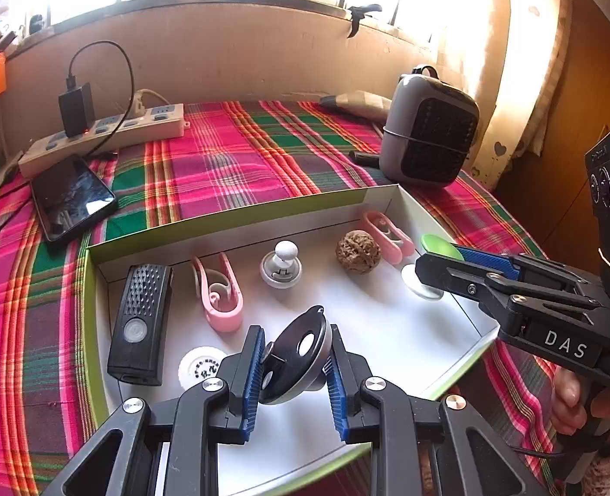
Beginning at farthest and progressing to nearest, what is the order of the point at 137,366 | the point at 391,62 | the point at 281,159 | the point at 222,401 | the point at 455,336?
the point at 391,62 → the point at 281,159 → the point at 455,336 → the point at 137,366 → the point at 222,401

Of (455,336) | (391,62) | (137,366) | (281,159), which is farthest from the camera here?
(391,62)

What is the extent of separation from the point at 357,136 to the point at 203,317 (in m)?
0.356

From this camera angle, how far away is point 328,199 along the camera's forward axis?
0.194 m

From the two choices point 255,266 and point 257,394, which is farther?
point 255,266

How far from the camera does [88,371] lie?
76 mm

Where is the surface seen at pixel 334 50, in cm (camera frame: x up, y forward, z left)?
(40.7, 44.0, -6.5)

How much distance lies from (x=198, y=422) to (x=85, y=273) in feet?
0.349

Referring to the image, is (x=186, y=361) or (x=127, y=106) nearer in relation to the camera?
(x=186, y=361)

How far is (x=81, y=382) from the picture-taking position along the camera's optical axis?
0.314 ft

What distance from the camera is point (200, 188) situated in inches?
8.74

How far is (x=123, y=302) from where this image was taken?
4.51 inches

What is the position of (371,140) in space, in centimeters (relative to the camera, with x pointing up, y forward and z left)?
(17.0, 38.8, -10.6)

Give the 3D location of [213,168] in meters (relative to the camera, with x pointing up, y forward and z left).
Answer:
(0.080, 0.246, 0.090)

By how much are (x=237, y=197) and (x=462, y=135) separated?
0.261m

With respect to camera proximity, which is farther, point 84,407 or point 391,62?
point 391,62

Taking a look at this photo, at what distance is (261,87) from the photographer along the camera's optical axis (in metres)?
0.450

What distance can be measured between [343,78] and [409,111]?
35.0 centimetres

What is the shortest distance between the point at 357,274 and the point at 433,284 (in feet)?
0.199

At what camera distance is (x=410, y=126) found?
24.2 centimetres

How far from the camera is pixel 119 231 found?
17.2cm

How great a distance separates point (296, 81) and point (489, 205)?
42.2 centimetres

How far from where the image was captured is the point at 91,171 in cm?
20.6
